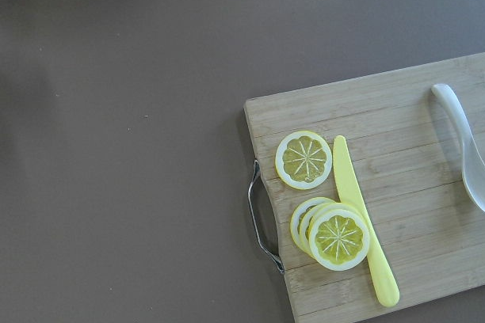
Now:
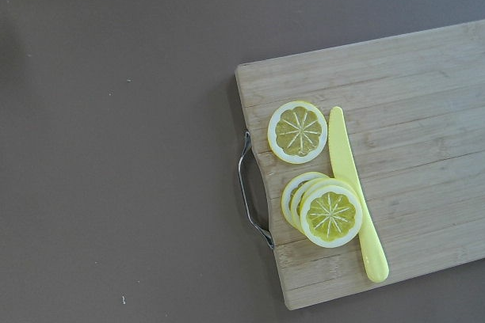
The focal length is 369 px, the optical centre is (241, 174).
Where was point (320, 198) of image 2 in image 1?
[328, 221]
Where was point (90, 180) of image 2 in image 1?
[108, 208]
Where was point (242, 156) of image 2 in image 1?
[251, 183]
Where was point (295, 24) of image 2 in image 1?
[298, 62]
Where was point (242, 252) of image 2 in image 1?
[254, 277]
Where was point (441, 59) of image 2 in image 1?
[436, 91]
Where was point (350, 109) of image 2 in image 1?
[353, 138]
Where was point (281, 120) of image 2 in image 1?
[288, 149]
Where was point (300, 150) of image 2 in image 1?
[307, 177]
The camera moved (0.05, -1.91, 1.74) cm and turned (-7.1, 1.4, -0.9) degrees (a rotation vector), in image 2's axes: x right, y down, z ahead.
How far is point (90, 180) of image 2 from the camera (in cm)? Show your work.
In image 1: (108, 208)
Lens distortion: small
With the camera's turn undone = (108, 208) rotated by (7.1, -1.4, 0.9) degrees = (98, 160)
Parallax in y = 160 - 180 = -20 px
Pixels from centre = 160 - 174 = -14 px
Depth = (focal length × move down - pixels from centre × move ahead) / parallax = (369 × (-1.91) - (-14) × 1.74) / (-20) = (-704.79 - (-24.36)) / (-20) = -680.43 / (-20) = 34.0 cm
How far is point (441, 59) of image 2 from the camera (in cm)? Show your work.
In image 1: (436, 91)
Lens distortion: small
With the camera's turn undone = (436, 91) rotated by (7.1, -1.4, 0.9) degrees = (433, 46)
Parallax in y = 46 - 59 = -13 px
Pixels from centre = 46 - 174 = -128 px
Depth = (focal length × move down - pixels from centre × move ahead) / parallax = (369 × (-1.91) - (-128) × 1.74) / (-13) = (-704.79 - (-222.72)) / (-13) = -482.07 / (-13) = 37.1 cm
